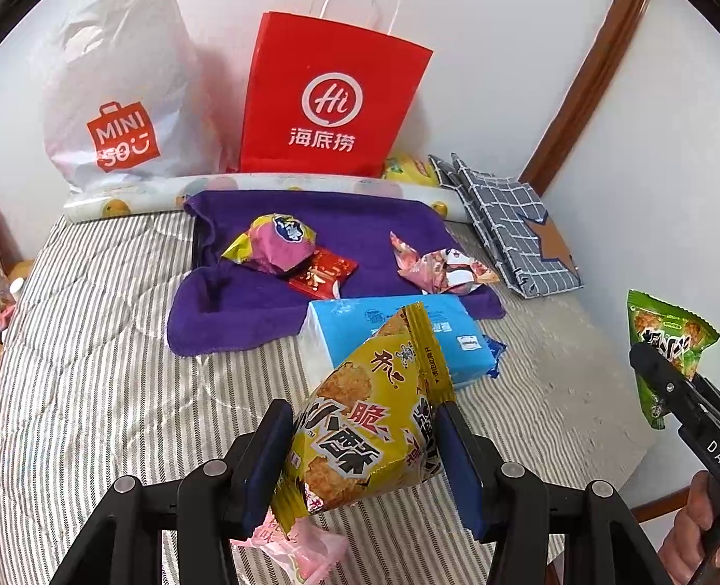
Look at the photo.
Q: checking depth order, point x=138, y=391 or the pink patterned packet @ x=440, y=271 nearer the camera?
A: point x=138, y=391
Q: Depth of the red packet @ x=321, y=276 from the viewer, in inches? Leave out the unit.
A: 12.8
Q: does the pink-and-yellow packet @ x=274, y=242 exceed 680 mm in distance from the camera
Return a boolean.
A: false
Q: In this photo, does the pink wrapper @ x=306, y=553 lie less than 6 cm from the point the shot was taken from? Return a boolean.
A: false
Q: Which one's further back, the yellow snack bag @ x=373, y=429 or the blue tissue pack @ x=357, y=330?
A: blue tissue pack
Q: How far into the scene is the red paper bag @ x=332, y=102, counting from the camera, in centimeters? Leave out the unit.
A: 38.9
